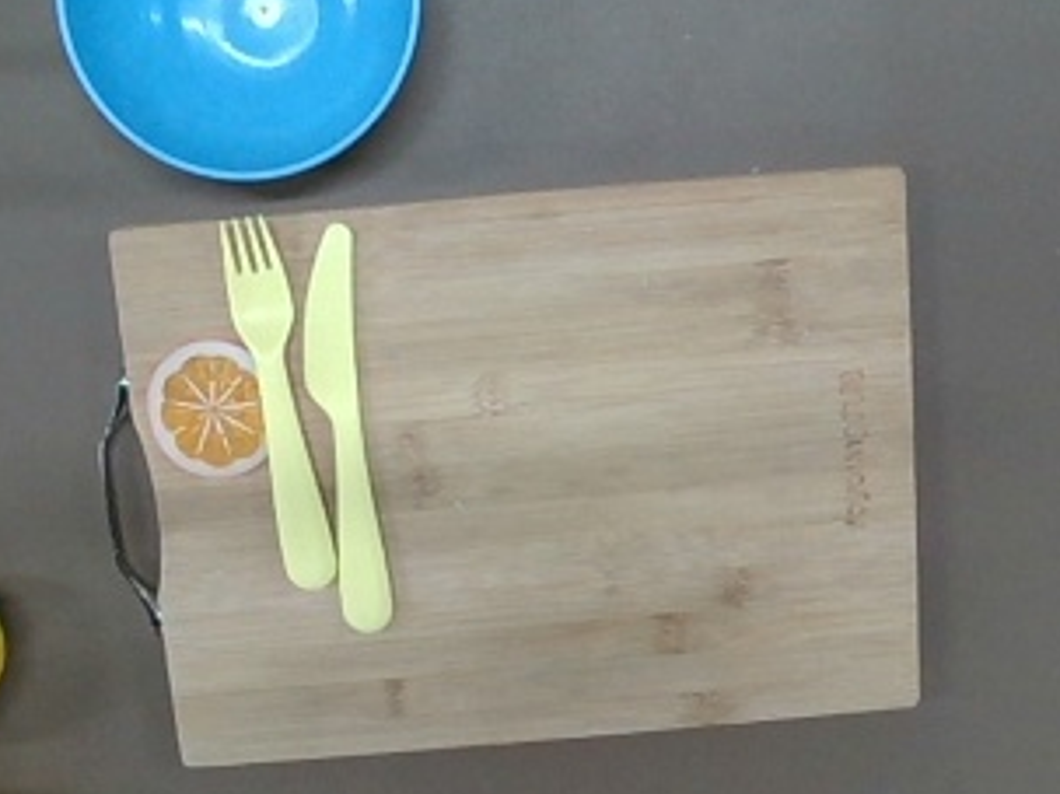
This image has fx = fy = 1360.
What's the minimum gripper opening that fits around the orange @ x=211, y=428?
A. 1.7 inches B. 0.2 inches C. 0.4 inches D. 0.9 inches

A. 1.7 inches

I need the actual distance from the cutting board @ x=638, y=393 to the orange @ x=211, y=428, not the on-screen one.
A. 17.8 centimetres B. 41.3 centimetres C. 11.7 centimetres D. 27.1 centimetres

A. 17.8 centimetres

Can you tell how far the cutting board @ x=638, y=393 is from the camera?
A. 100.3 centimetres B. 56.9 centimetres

B. 56.9 centimetres

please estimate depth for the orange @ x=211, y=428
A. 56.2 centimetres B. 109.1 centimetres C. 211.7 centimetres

A. 56.2 centimetres

